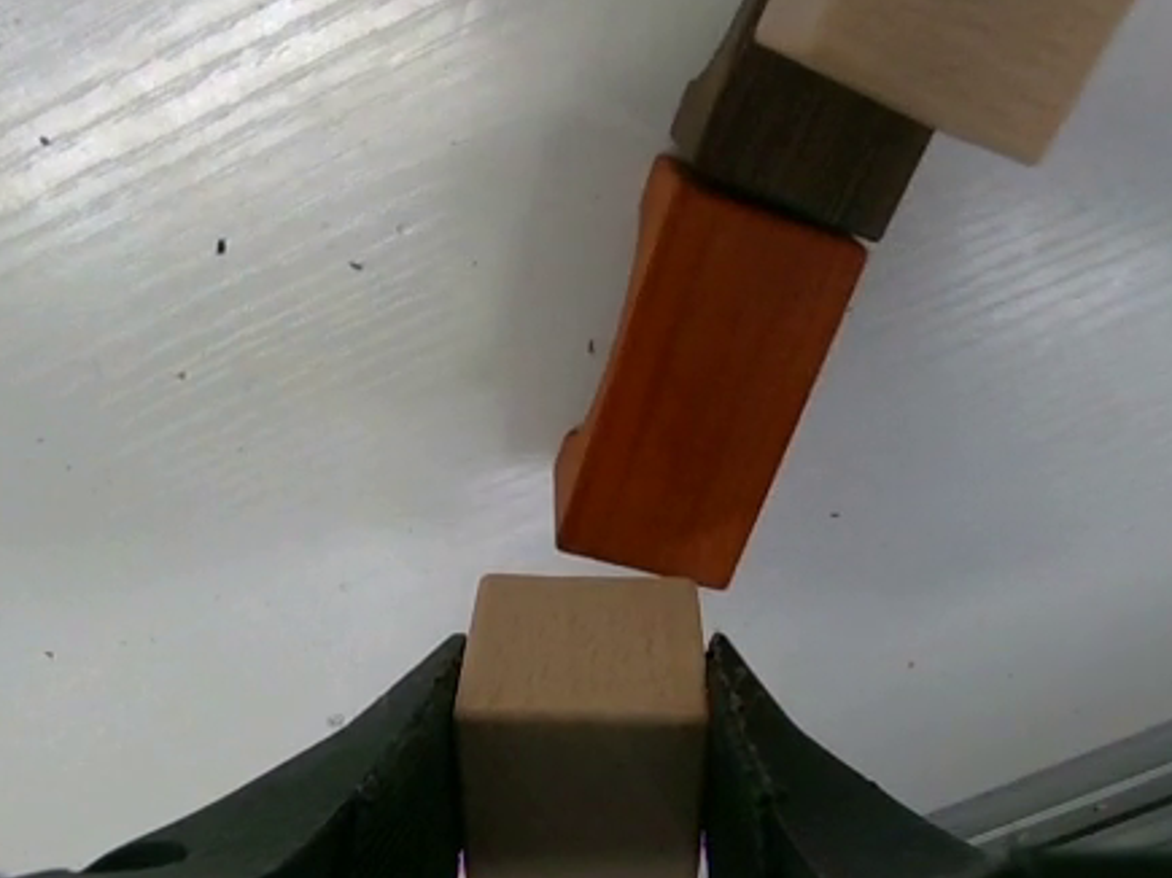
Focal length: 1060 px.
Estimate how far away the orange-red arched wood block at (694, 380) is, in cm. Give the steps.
True size ≈ 2.9 cm
Endpoints: (614, 354), (798, 415)
Size in pixels = √((798 - 614)² + (415 - 354)²) = 194 px
Distance = focal length × true size / size in pixels = 1060 × 2.9 / 194 = 15.8 cm
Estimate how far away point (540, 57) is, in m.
0.161
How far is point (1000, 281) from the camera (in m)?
0.183
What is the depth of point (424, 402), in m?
0.186
